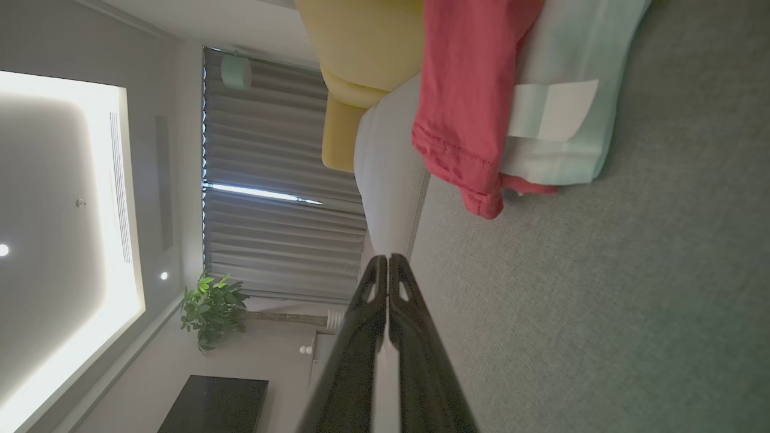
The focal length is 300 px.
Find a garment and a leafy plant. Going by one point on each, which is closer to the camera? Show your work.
Garment: pixel (477, 30), depth ≈ 16.2 cm
Leafy plant: pixel (212, 304), depth ≈ 310.8 cm
Comparison: 16.2 < 310.8
Closer to the camera: garment
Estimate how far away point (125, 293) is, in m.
2.988
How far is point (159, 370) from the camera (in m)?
2.788
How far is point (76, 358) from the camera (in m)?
2.442
